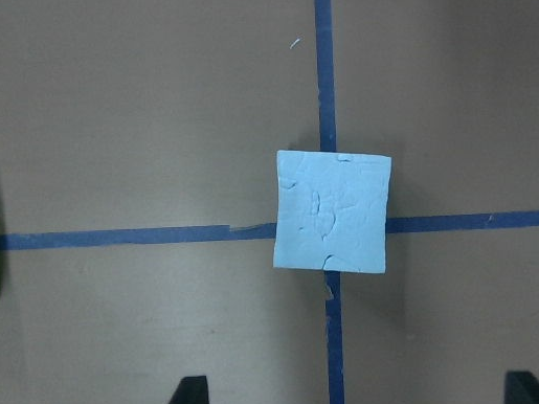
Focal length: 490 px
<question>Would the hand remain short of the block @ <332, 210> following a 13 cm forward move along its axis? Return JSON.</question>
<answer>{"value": false}</answer>
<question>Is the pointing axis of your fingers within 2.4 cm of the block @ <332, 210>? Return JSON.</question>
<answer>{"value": false}</answer>
